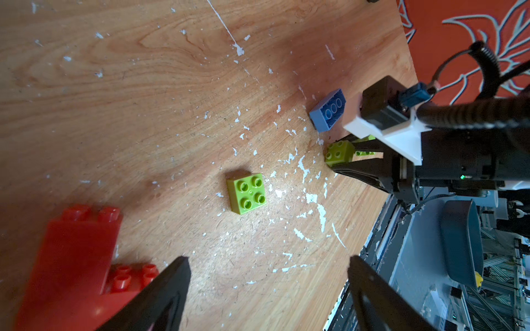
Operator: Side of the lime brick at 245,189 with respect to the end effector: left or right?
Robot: Left.
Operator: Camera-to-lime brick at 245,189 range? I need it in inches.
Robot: Approximately 7.0 in.
